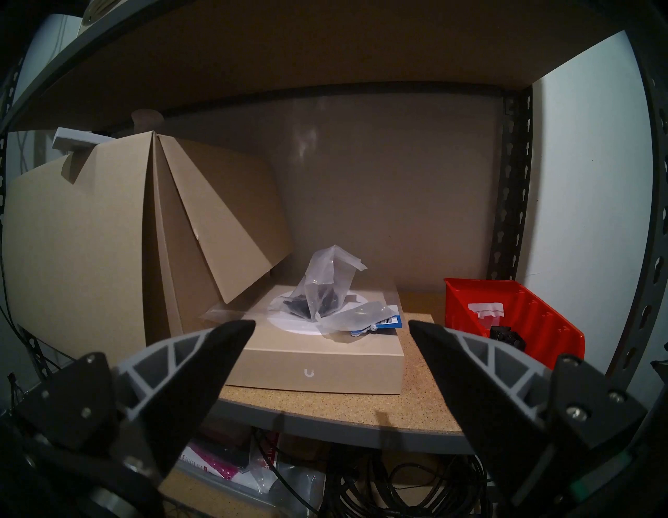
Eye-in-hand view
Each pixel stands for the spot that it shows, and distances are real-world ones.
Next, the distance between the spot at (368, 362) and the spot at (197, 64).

412 mm

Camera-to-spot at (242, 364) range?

240 mm

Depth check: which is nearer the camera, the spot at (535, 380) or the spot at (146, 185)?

the spot at (535, 380)

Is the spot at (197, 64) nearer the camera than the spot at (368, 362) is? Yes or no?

no

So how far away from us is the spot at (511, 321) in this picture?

308 mm

